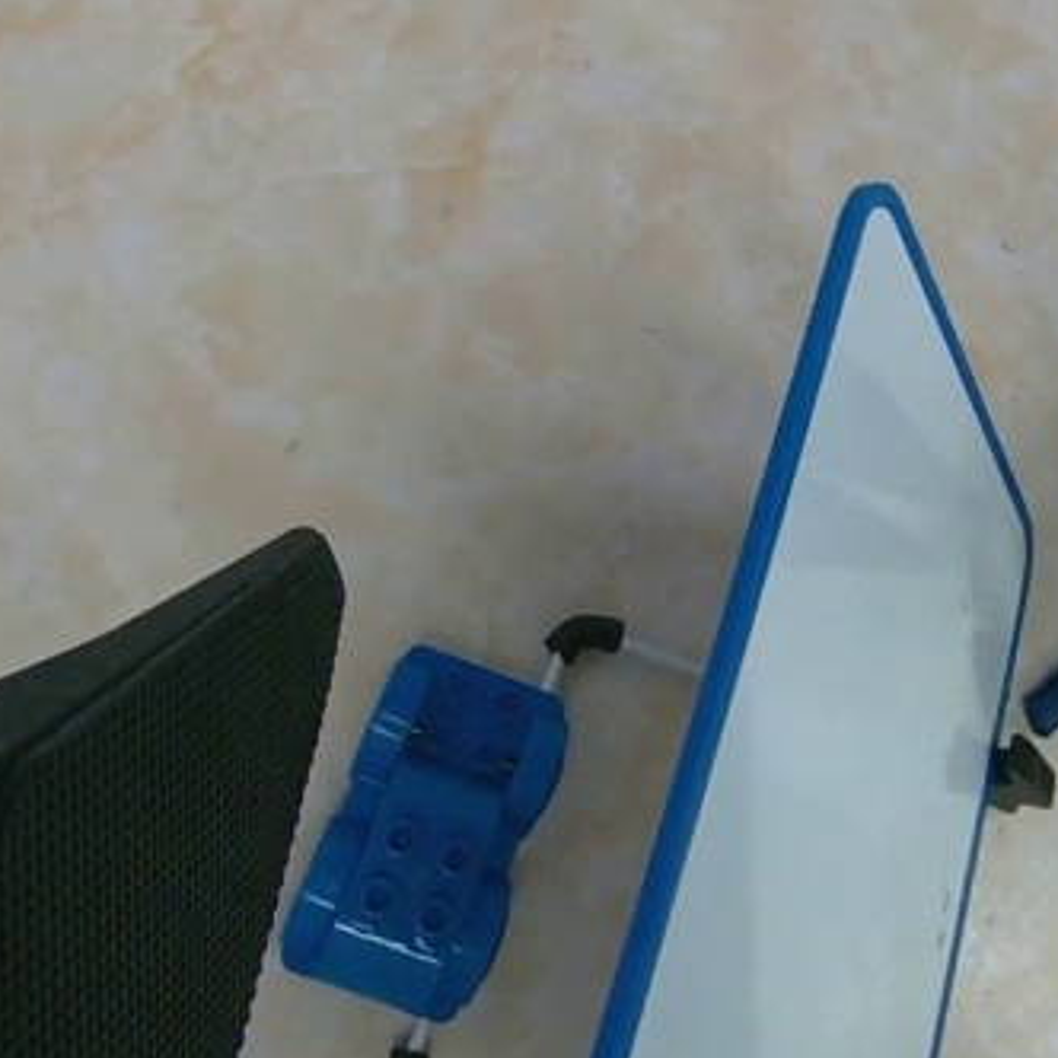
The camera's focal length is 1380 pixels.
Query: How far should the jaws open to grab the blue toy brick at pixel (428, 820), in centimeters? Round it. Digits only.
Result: 5
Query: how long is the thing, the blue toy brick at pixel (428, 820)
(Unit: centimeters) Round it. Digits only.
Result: 9
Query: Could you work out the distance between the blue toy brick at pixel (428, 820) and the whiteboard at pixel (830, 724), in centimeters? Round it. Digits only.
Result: 13
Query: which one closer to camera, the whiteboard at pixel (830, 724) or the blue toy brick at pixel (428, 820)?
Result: whiteboard
